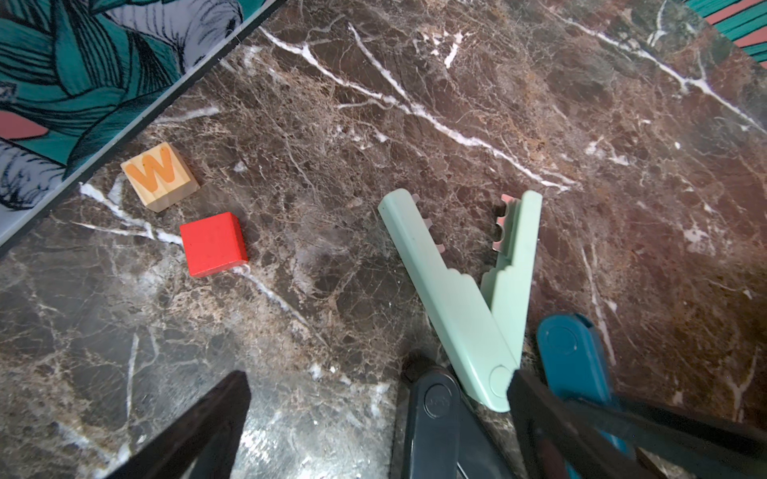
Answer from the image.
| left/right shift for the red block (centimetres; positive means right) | -9.8 |
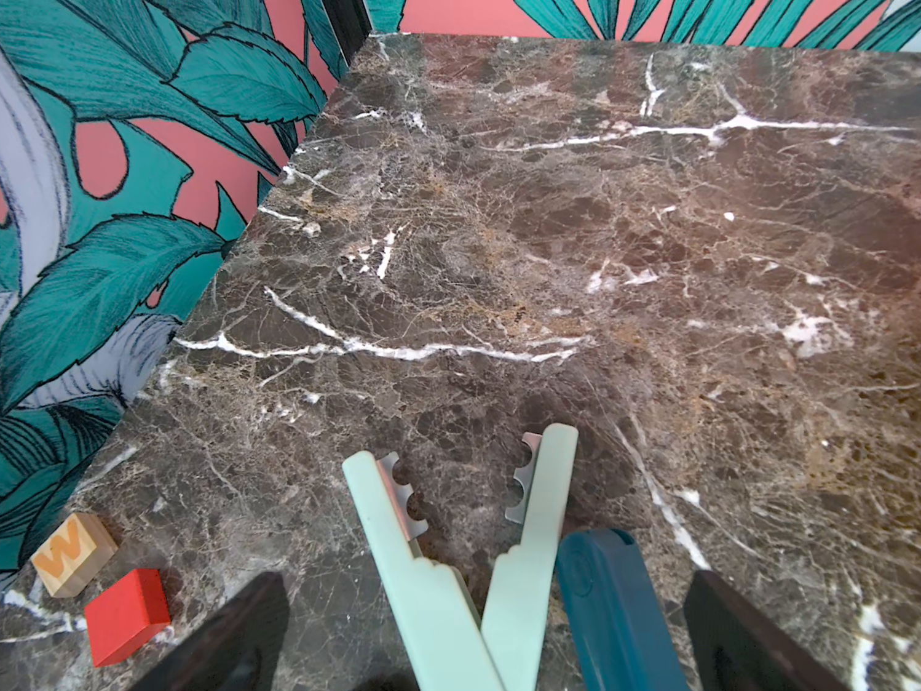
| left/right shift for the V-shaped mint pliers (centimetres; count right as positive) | -1.1 |
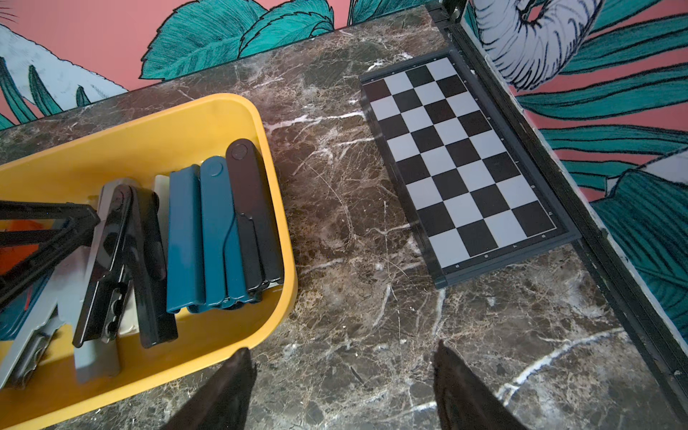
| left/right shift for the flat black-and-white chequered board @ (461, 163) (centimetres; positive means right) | +12.3 |
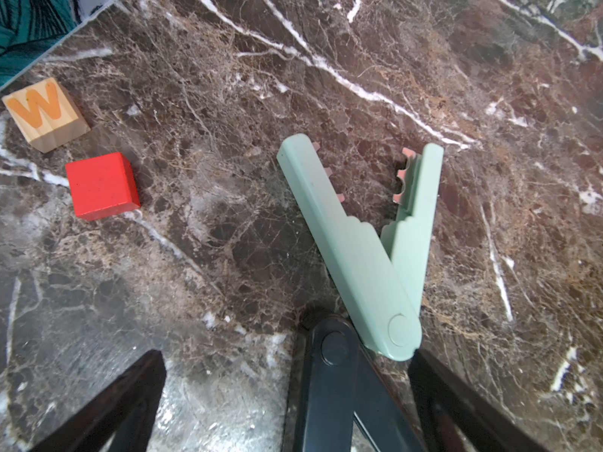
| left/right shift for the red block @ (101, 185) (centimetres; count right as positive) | -10.4 |
